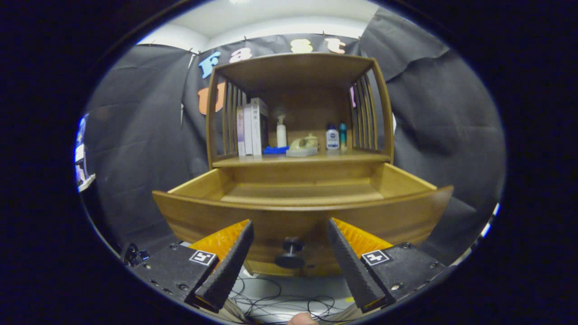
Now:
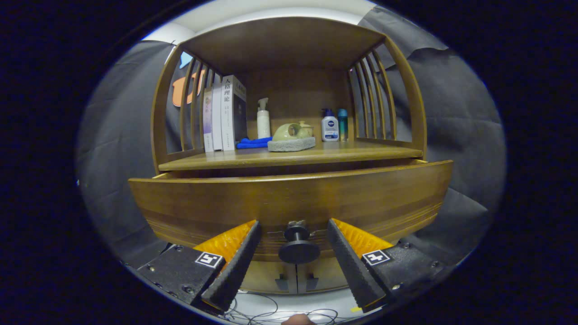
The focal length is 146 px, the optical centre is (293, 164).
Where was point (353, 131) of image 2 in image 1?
[351, 141]
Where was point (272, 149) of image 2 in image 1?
[289, 155]
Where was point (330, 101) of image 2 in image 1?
[334, 116]
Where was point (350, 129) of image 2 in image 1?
[349, 139]
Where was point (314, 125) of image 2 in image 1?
[320, 136]
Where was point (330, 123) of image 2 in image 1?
[332, 135]
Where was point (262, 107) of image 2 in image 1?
[280, 122]
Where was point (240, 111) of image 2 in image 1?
[263, 125]
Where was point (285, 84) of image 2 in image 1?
[298, 103]
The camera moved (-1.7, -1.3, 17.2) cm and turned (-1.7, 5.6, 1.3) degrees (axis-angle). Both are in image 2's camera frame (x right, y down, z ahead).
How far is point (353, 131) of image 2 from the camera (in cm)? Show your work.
In image 1: (351, 141)
Lens distortion: too large to triangulate
Estimated depth: about 52.8 cm
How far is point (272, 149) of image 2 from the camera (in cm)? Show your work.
In image 1: (289, 155)
Lens distortion: small
Without the rotation = (289, 155) rotated by (1.7, -5.6, -1.3) degrees = (274, 151)
Parallax in x = 274 - 272 = 2 px, too small to triangulate
Estimated depth: about 26.6 cm
